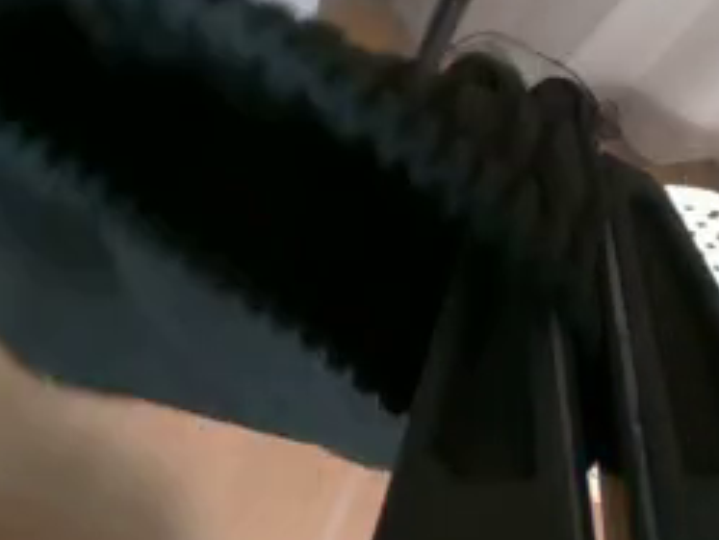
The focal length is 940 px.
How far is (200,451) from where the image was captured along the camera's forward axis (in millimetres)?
1273

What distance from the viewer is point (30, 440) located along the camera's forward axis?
125.1 centimetres

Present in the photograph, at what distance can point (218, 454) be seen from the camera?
1273 millimetres

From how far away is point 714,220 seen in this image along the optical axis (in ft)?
3.782

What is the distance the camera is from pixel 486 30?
1.393m

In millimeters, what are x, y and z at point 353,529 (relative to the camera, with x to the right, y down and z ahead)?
(1, 338, 1265)

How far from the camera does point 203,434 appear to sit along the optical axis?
1273mm

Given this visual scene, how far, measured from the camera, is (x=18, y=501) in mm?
1231

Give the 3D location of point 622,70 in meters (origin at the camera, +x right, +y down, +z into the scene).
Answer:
(0.378, -0.283, 1.302)

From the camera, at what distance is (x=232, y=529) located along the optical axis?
1.250 m

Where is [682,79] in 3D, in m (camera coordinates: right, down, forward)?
(0.454, -0.265, 1.263)

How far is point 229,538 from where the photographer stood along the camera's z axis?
1247 millimetres
